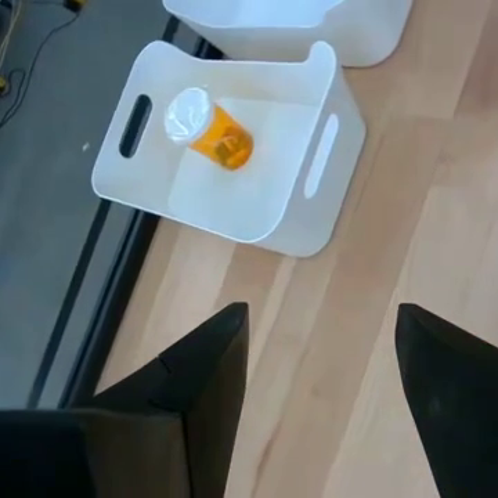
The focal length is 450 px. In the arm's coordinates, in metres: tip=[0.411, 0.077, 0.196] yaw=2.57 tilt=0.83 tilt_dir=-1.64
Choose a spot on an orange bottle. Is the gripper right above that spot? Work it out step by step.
Orange bottle: pixel (209, 126)
Going straight down, the gripper lands at: (450, 382)
Gap right in the image ≈ -0.138 m
Gap up in the image ≈ 0.186 m
Image right, in the arm's axes = (cos(yaw), sin(yaw)) = (cos(2.57), sin(2.57)) = (-0.841, 0.541)
Image up, in the arm's axes = (-sin(yaw), cos(yaw)) = (-0.541, -0.841)
Move = gap right · image right + gap up · image up = -0.138 · (-0.841, 0.541) + 0.186 · (-0.541, -0.841) = (0.015, -0.231) m
New position = tip + move = (0.411, 0.077) + (0.015, -0.231) = (0.426, -0.154) m
Distance to move = √(0.015² + (-0.231)²) = 0.231 m
Lined up (within 0.02 m)? 0.231 ≥ 0.02, so no
